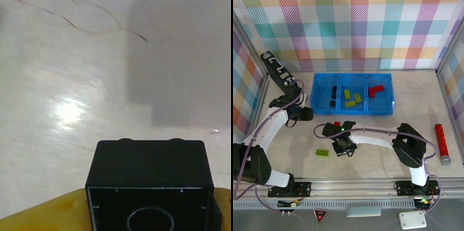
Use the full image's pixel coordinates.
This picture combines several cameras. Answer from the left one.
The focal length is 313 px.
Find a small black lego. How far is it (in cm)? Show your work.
Location: (149, 210)
Endpoints: (89, 203), (213, 203)
Apparent size = 213 - 89 = 124 px
Real size ≈ 3.2 cm
Distance = focal length * real size / apparent size = 313 * 3.2 / 124 = 8.1 cm
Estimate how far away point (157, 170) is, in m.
0.086
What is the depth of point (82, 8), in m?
0.116
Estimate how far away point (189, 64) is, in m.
0.121
